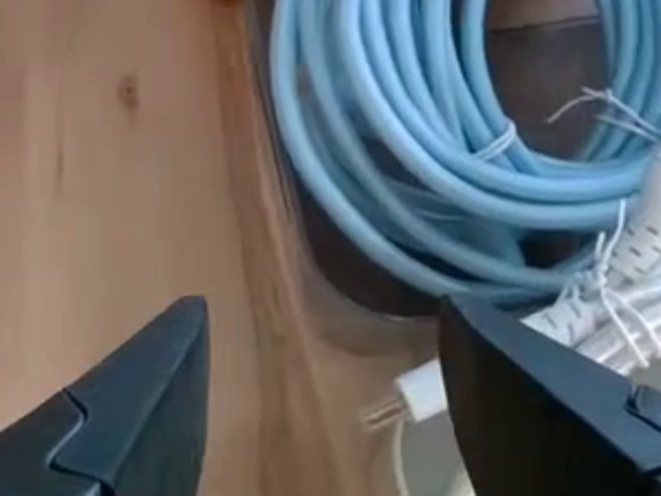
### Looking at this photo, what's the depth of point column 521, row 305? [millimetres]
213

### distance camera point column 159, row 403
[millimetres]
73

### Tell me whether point column 163, row 336 is closer to the camera than point column 65, row 321. (Y/N)
Y

